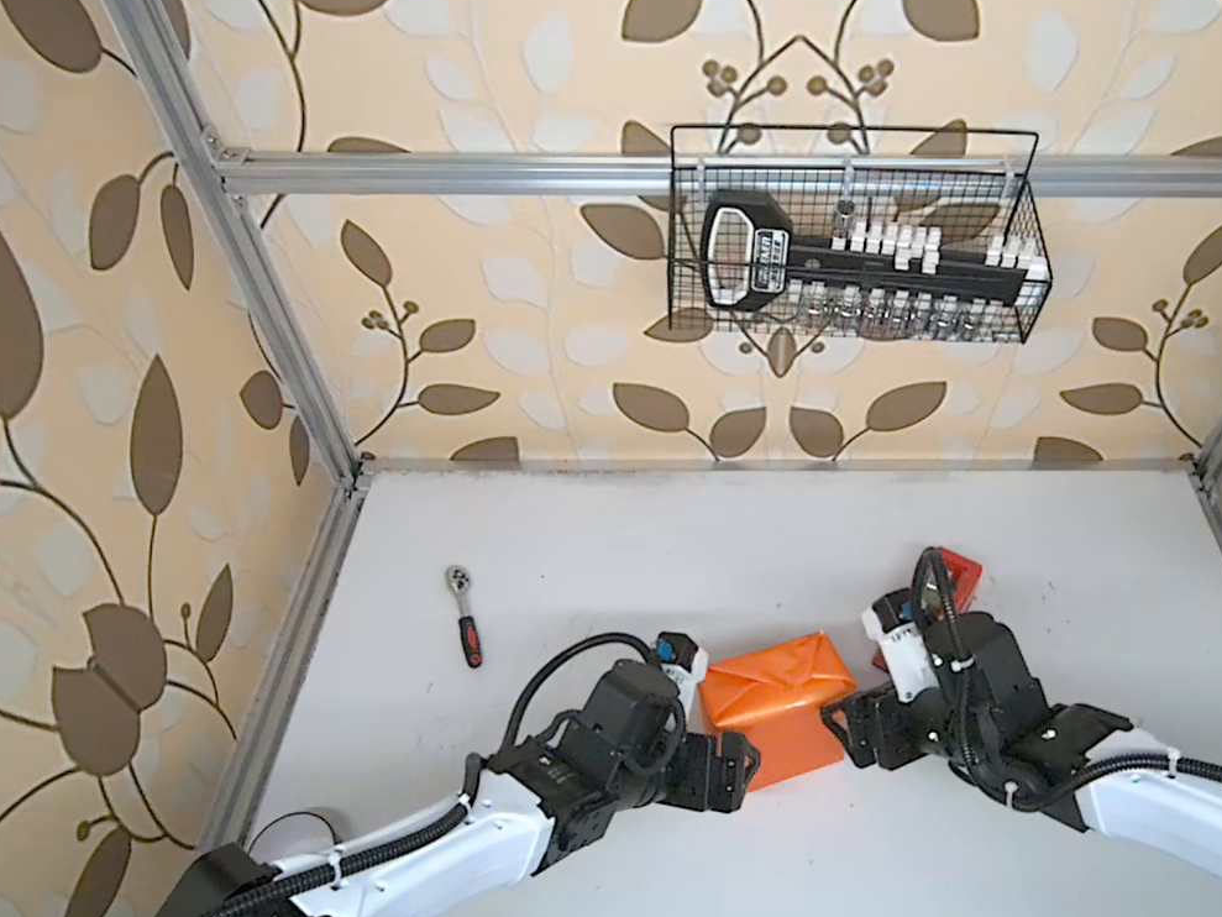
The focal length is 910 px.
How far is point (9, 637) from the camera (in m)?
0.71
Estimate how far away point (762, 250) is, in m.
0.85
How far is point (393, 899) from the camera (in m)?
0.49
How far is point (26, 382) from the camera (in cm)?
72.5
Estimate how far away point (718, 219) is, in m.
0.83
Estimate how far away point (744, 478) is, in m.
1.23
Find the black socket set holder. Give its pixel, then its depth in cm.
(749, 251), 85.2 cm
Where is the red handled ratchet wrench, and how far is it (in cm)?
(459, 580), 108.8 cm
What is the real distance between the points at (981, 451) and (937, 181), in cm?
42.4
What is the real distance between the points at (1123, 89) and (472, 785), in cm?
86.2
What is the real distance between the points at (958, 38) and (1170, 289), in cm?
40.2
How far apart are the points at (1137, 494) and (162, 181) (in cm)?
117.1
